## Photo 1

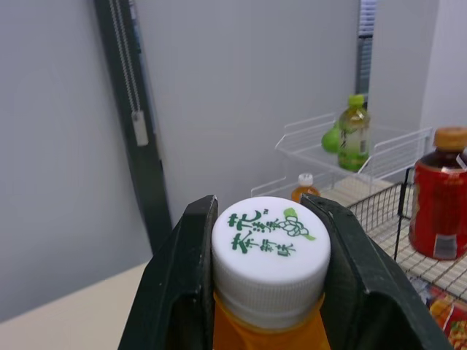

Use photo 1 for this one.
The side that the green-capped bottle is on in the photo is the right.
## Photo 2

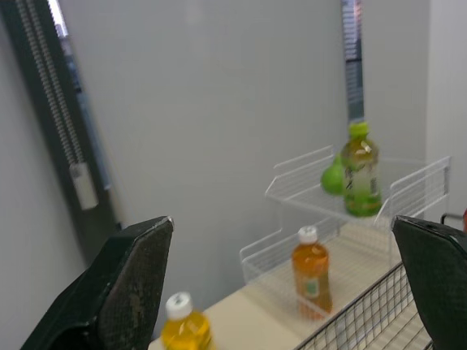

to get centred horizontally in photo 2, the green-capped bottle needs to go left.
